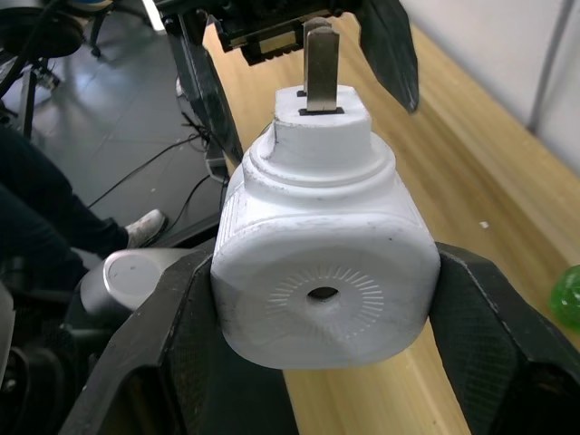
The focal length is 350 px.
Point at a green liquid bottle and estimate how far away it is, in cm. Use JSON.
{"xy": [565, 301], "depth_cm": 24.4}
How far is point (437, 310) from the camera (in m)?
0.090
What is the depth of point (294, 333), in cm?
9.4
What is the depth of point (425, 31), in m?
0.457
